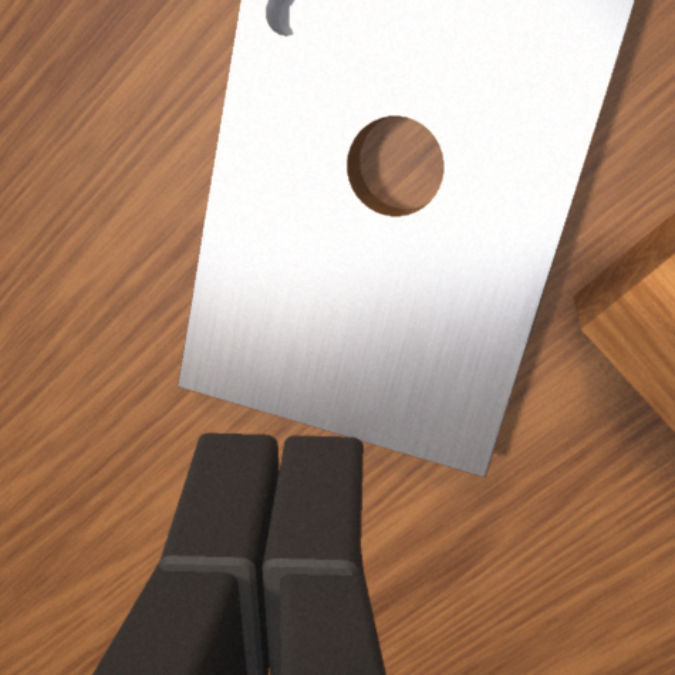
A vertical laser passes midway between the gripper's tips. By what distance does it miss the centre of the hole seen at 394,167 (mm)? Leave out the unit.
31
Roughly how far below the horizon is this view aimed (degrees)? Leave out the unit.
69
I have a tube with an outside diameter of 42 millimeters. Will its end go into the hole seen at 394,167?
no
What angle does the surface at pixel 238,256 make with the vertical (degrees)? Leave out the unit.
90
